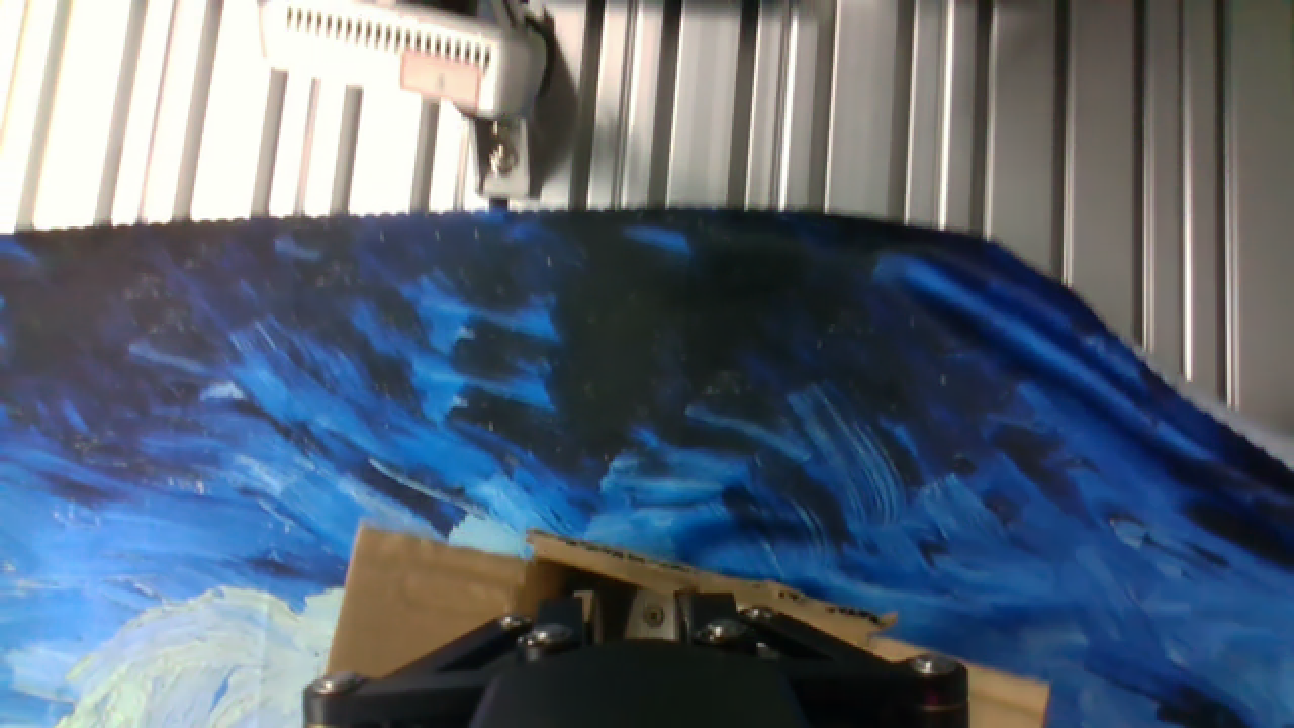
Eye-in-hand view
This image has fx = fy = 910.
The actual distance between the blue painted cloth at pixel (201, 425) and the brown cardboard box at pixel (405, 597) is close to 22.0 centimeters.
